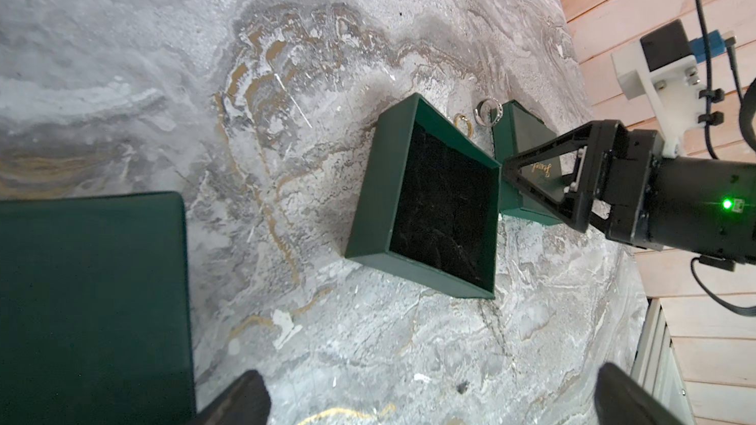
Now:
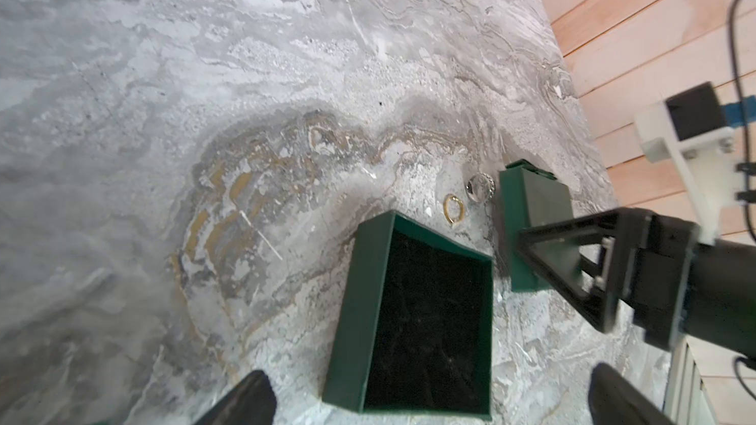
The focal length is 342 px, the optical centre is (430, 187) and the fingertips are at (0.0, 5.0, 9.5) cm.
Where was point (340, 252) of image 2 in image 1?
[362, 136]
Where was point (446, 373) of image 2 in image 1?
[455, 255]
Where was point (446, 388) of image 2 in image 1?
[455, 267]
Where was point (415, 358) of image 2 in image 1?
[428, 237]
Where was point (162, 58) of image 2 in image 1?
out of view
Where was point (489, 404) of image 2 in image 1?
[492, 288]
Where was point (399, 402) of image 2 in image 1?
[417, 259]
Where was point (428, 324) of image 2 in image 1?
[440, 211]
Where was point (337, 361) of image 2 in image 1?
[359, 225]
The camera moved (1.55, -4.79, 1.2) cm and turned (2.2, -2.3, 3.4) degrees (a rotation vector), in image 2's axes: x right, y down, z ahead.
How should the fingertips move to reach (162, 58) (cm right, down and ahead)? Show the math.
Same point in image 1: out of view, so can't triangulate
Depth ≈ 14.3 cm
Right of the camera ≈ -11.2 cm
Down from the camera ≈ -5.1 cm
Offset = (right, down, depth) − fingertips = (-11.2, -5.1, 14.3) − (0.0, 5.0, 9.5) = (-11.2, -10.1, 4.8) cm
If I closed now, would that point be between the fingertips? no
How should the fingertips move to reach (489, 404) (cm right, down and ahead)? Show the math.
Same point in image 1: (492, 288)
Lens distortion: small
With the camera's turn undone = (492, 288) rotated by (-2.2, 2.3, -3.4) degrees = (514, 299)
Parallax in y = 299 − 404 = -105 px
Pixels from centre = 299 − 187 = 112 px
Depth = (focal length × move down − pixels from centre × move ahead) ÷ parallax = (342 × (-4.79) − 112 × 1.2) ÷ (-105) = (-1638.18 − 134.4) ÷ (-105) = -1772.58 ÷ (-105) = 16.9 cm
Right of the camera ≈ 2.9 cm
Down from the camera ≈ 10.1 cm
Offset = (right, down, depth) − fingertips = (2.9, 10.1, 16.9) − (0.0, 5.0, 9.5) = (2.9, 5.1, 7.4) cm
If I closed now, would that point be between the fingertips? no
